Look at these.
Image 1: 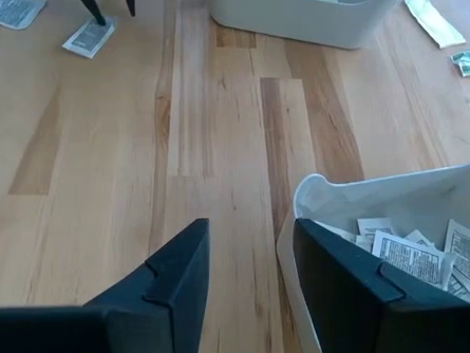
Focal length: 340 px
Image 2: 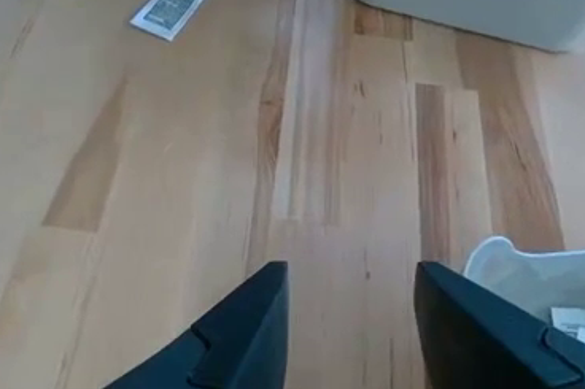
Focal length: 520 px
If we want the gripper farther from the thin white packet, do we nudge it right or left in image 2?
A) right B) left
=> A
